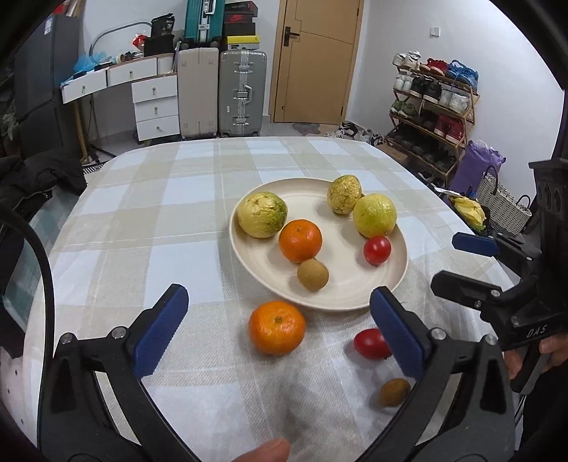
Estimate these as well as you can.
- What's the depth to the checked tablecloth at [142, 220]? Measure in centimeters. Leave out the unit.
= 23.7
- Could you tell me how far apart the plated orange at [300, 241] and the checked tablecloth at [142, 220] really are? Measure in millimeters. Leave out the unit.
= 197
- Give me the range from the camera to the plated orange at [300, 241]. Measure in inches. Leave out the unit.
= 7.6
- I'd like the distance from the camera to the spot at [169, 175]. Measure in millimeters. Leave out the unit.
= 324
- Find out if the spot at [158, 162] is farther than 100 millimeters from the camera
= Yes.
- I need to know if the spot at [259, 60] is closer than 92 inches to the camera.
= Yes.
